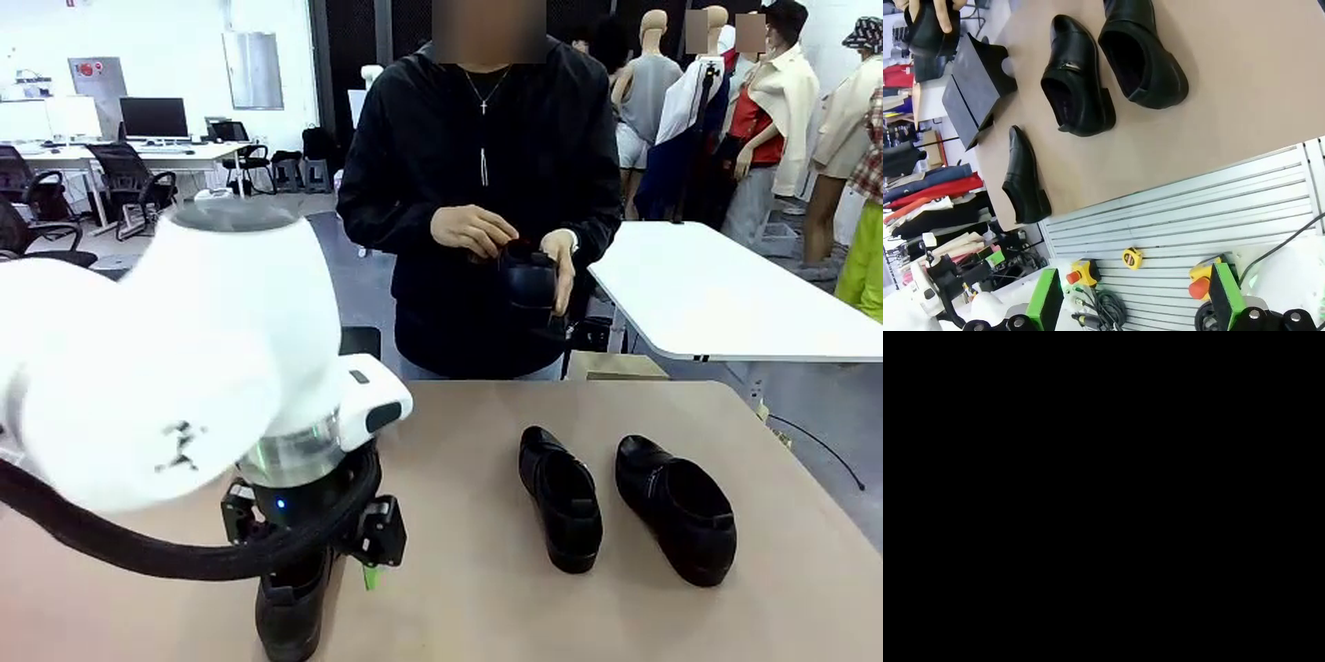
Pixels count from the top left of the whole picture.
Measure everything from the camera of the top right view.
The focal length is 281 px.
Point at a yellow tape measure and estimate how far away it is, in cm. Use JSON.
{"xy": [1131, 258], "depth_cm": 76.9}
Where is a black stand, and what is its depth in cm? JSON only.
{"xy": [976, 86], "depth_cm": 71.1}
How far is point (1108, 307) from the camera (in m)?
0.919
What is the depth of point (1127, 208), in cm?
75.3
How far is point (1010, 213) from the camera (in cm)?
97.0
